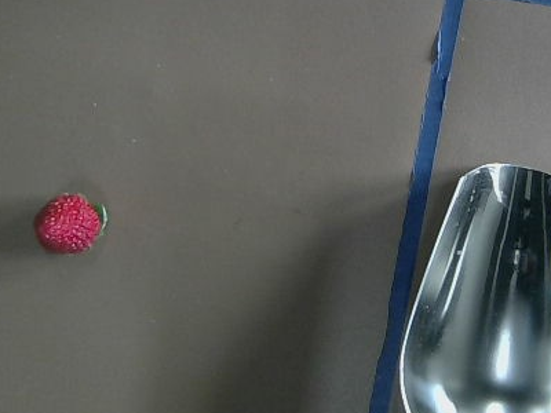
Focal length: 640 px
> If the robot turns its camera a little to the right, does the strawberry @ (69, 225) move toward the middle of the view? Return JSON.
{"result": "no"}
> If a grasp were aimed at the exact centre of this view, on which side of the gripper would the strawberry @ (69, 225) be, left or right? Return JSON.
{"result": "left"}
